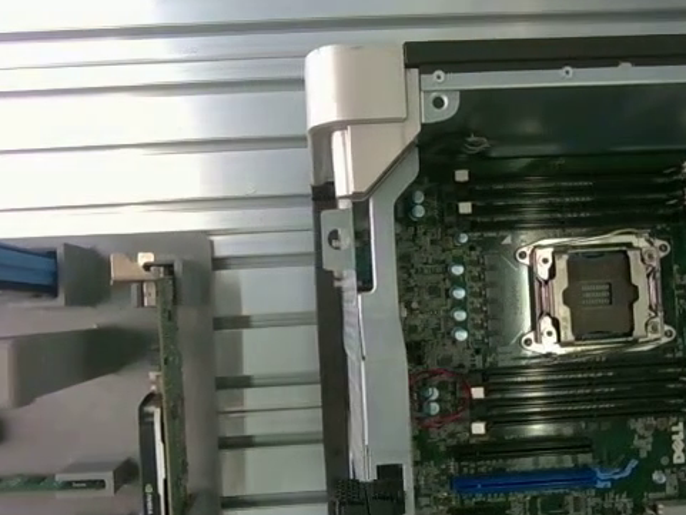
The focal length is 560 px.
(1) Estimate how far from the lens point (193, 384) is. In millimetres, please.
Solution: 362 mm
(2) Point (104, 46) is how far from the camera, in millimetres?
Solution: 385 mm
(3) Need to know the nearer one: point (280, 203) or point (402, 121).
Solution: point (402, 121)
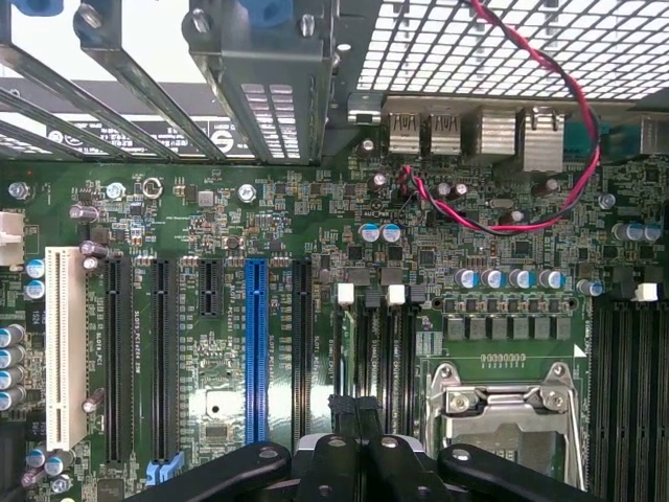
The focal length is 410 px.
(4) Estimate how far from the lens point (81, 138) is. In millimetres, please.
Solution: 150 mm
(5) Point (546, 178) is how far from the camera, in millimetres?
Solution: 185 mm
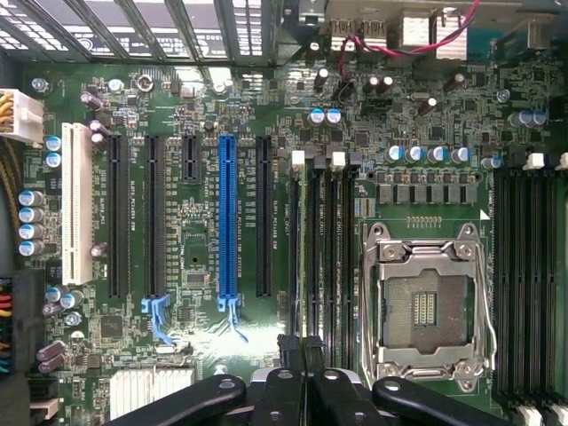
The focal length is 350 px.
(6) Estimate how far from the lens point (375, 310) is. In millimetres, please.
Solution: 206 mm
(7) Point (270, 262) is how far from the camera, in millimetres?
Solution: 203 mm
